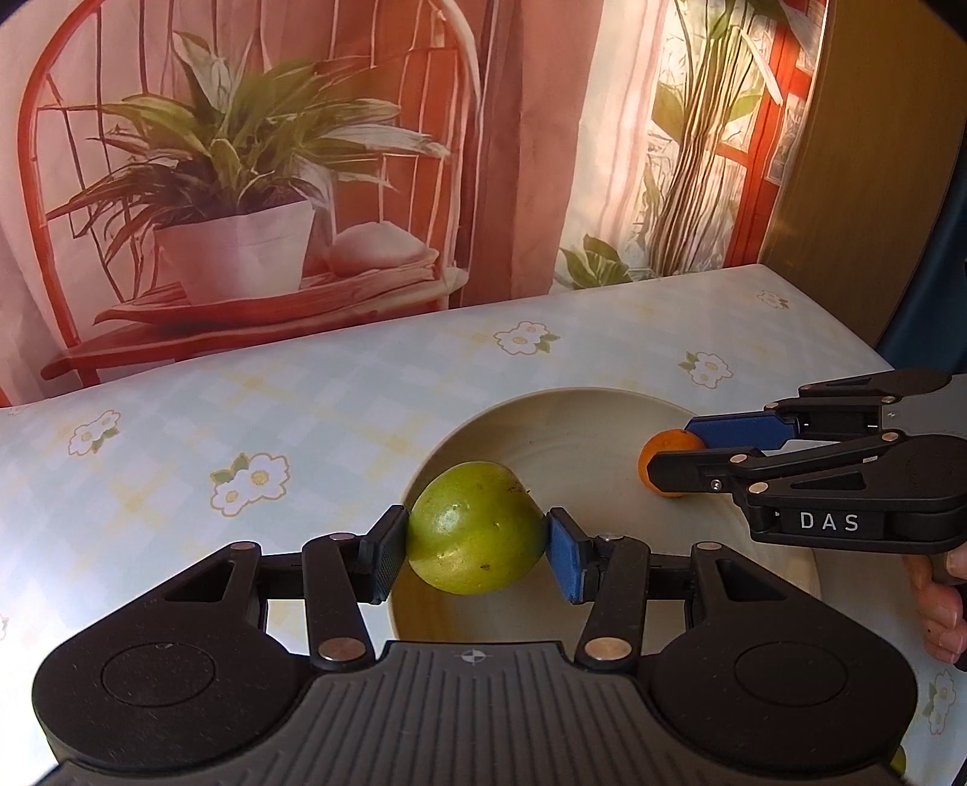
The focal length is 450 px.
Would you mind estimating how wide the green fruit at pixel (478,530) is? 43 mm or so.
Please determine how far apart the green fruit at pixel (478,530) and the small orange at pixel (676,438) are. ~124 mm
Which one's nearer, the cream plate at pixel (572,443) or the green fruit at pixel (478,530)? That would be the green fruit.
